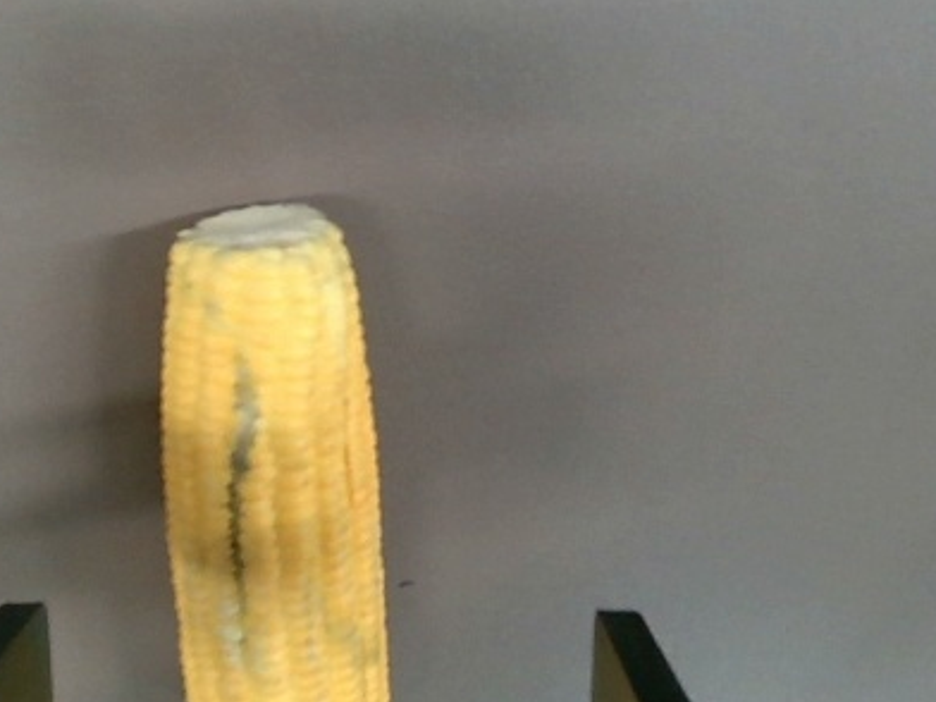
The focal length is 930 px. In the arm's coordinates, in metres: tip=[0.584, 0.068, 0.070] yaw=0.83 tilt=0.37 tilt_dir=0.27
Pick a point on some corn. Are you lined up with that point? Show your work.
Corn: at (278, 528)
Where the gripper would land: (288, 536)
Error right in the picture ≈ -0.002 m
Error up in the picture ≈ 0.002 m
Picture right, in the arm's axes = (cos(yaw), sin(yaw)) = (cos(0.83), sin(0.83)) = (0.675, 0.738)
Picture up, in the arm's axes = (-sin(yaw), cos(yaw)) = (-0.738, 0.675)
Move = error right × picture right + error up × picture up = -0.002 × (0.675, 0.738) + 0.002 × (-0.738, 0.675) = (-0.003, 0.000) m
Target = tip + move = (0.584, 0.068) + (-0.003, 0.000) = (0.581, 0.068) m
Length of the move = √((-0.003)² + 0.000²) = 0.003 m
Lined up (within 0.02 m)? 0.003 < 0.02, so yes
